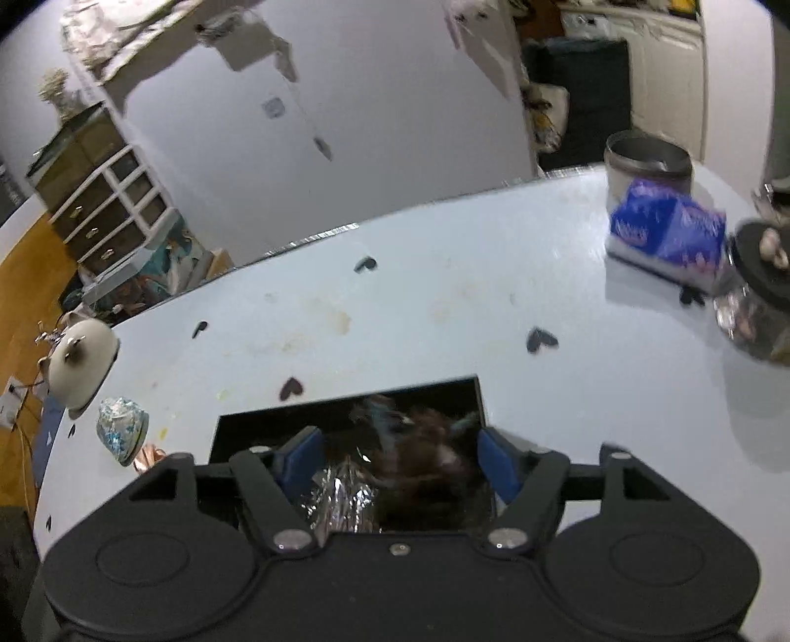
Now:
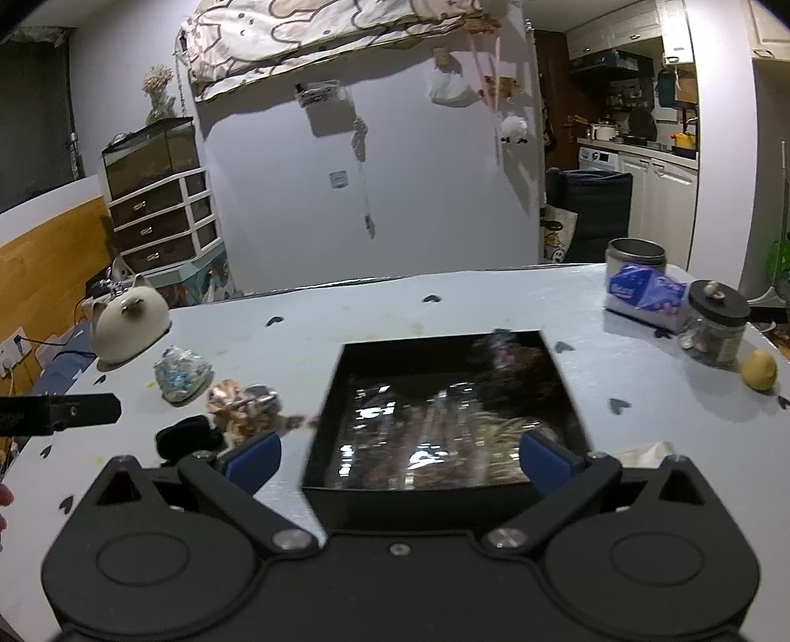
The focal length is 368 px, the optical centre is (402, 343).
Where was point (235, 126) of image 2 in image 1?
[148, 91]
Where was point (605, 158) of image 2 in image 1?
[593, 23]
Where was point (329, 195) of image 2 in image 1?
[267, 128]
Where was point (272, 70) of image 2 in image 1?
[164, 23]
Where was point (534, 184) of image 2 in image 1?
[509, 63]
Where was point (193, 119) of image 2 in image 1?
[104, 102]
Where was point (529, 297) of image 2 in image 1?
[498, 243]
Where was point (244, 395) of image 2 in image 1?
hidden
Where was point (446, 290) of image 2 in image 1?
[386, 247]
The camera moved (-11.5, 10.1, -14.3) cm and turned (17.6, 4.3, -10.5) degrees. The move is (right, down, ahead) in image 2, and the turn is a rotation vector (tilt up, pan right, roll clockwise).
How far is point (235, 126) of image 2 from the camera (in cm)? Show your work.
Same point in image 1: (148, 91)
Lens distortion: too large to triangulate
Depth by eye ≈ 98.8 cm
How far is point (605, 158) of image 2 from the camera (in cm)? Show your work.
Same point in image 1: (593, 23)
Lens distortion: too large to triangulate
Depth by eye ≈ 222.0 cm
